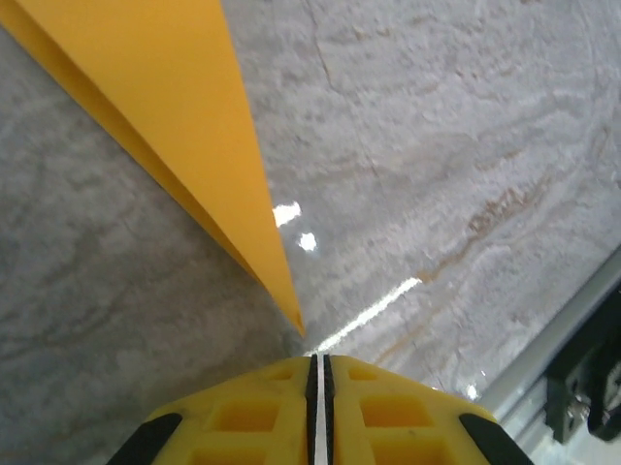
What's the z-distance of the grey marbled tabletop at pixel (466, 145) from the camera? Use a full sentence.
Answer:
The range from the camera to the grey marbled tabletop at pixel (466, 145) is 4.5 in.
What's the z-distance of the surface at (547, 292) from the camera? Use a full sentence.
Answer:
The range from the camera to the surface at (547, 292) is 7.1 in.
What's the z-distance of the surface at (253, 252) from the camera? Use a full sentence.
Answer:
The range from the camera to the surface at (253, 252) is 2.9 in.
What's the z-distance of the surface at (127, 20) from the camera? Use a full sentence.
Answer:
The range from the camera to the surface at (127, 20) is 2.0 in.
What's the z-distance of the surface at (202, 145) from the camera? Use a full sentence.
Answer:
The range from the camera to the surface at (202, 145) is 2.4 in.
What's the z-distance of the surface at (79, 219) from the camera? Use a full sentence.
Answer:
The range from the camera to the surface at (79, 219) is 2.5 in.
